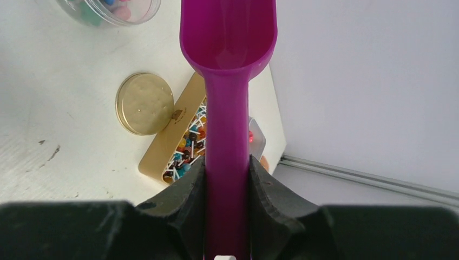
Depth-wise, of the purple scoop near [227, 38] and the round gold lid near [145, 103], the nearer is the purple scoop.
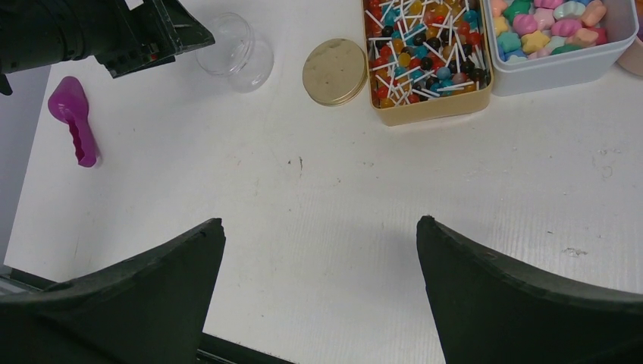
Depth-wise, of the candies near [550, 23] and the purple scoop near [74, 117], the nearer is the candies.
